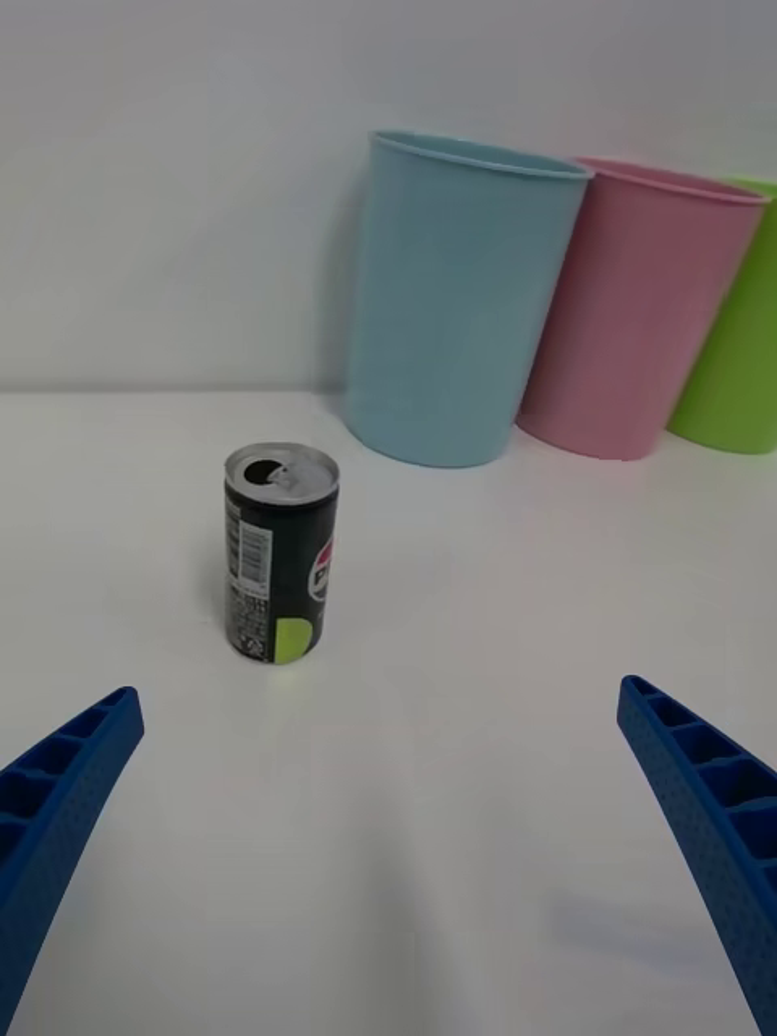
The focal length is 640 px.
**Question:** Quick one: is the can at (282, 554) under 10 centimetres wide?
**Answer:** yep

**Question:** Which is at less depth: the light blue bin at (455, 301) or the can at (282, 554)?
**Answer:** the can

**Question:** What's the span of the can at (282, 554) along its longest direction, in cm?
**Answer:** 11.3 centimetres

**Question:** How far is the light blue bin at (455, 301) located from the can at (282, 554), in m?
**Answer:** 0.248 metres

